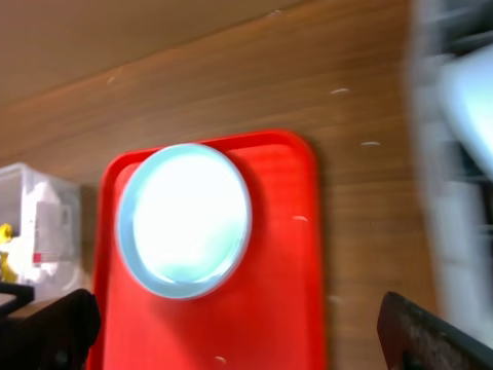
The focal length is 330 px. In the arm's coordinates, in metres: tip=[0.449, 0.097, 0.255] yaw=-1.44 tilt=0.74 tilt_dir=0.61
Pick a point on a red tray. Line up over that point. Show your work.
Red tray: at (251, 327)
Spot straight below the gripper: (338, 270)
Offset right in the picture ~ -0.094 m
Offset up in the picture ~ -0.061 m
Picture right, in the arm's axes = (cos(yaw), sin(yaw)) = (cos(-1.44), sin(-1.44)) = (0.130, -0.991)
Picture up, in the arm's axes = (-sin(yaw), cos(yaw)) = (0.991, 0.130)
Move = offset right * picture right + offset up * picture up = -0.094 * (0.130, -0.991) + (-0.061) * (0.991, 0.130) = (-0.073, 0.085) m
Target = tip + move = (0.449, 0.097) + (-0.073, 0.085) = (0.376, 0.182) m
Length of the move = sqrt((-0.073)**2 + 0.085**2) = 0.112 m
Lined up before moving (within 0.02 m)? 0.112 >= 0.02, so no
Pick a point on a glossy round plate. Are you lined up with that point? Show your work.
Glossy round plate: at (184, 214)
Spot straight below the gripper: (338, 270)
Offset right in the picture ~ -0.181 m
Offset up in the picture ~ 0.063 m
Picture right, in the arm's axes = (cos(yaw), sin(yaw)) = (cos(-1.44), sin(-1.44)) = (0.130, -0.991)
Picture up, in the arm's axes = (-sin(yaw), cos(yaw)) = (0.991, 0.130)
Move = offset right * picture right + offset up * picture up = -0.181 * (0.130, -0.991) + 0.063 * (0.991, 0.130) = (0.039, 0.188) m
Target = tip + move = (0.449, 0.097) + (0.039, 0.188) = (0.488, 0.285) m
Length of the move = sqrt(0.039**2 + 0.188**2) = 0.192 m
Lined up (within 0.02 m)? 0.192 >= 0.02, so no
